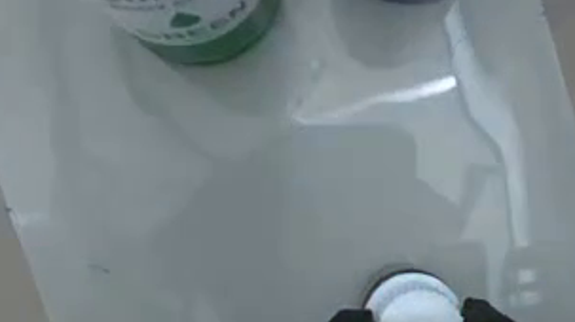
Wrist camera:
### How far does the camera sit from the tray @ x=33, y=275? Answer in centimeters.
13.7cm

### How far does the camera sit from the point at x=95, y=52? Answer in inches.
5.4in

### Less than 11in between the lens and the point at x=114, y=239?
yes

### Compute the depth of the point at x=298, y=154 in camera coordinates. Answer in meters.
0.135m

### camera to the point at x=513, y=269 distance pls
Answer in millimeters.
131mm

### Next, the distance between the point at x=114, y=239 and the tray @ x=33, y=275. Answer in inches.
0.8in

